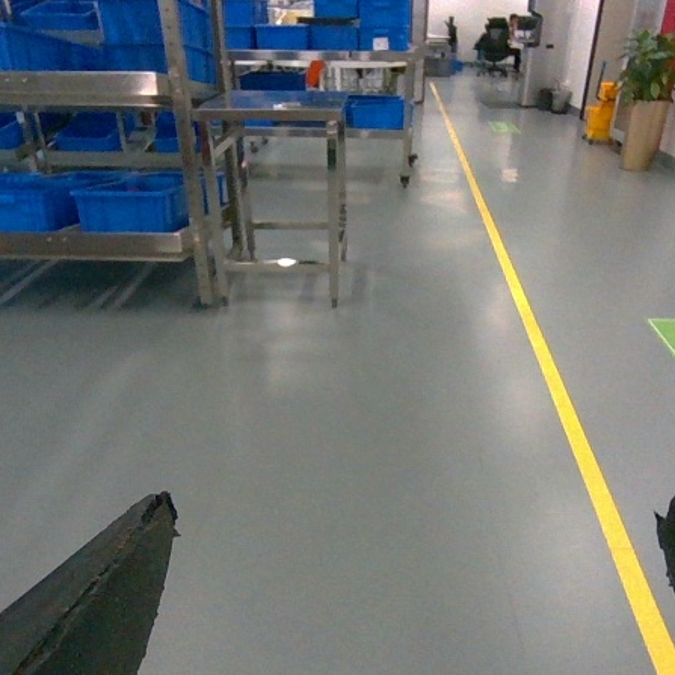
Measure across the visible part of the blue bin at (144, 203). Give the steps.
True size ≈ 39.2 cm
Edges: (79, 210), (185, 200)
Apparent size = √((185 - 79)² + (210 - 200)²) = 106 px
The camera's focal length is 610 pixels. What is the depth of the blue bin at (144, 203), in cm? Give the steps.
Distance = focal length × true size / apparent size = 610 × 39.2 / 106 = 225.6 cm
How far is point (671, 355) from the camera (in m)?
2.25
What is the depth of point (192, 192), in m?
2.31
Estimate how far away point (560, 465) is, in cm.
168.6
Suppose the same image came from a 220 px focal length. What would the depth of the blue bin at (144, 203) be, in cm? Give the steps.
Distance = focal length × true size / apparent size = 220 × 39.2 / 106 = 81.4 cm
